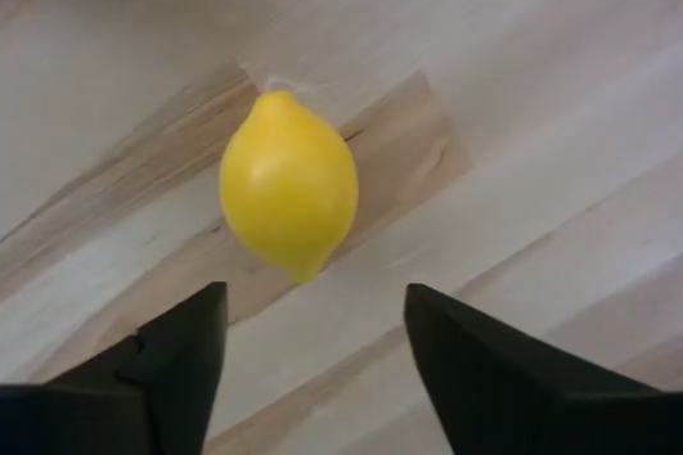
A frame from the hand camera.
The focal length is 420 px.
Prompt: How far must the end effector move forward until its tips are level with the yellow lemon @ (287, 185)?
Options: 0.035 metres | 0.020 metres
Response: 0.035 metres

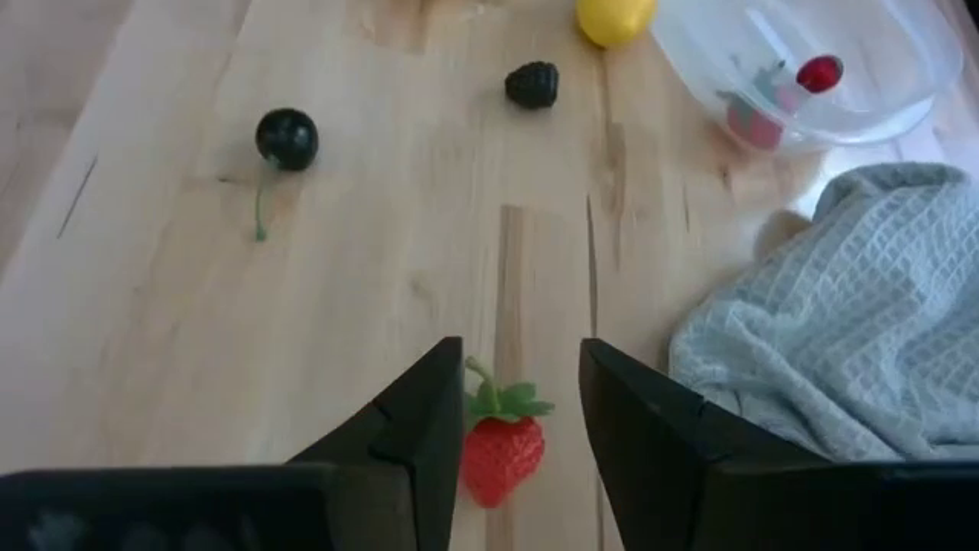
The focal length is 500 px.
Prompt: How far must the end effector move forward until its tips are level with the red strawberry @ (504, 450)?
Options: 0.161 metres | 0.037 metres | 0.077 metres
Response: 0.037 metres

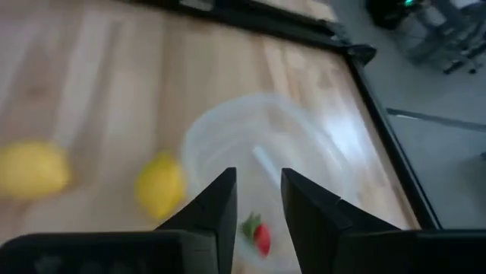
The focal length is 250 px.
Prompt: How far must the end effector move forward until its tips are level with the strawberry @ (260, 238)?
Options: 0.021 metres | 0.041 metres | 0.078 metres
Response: 0.078 metres

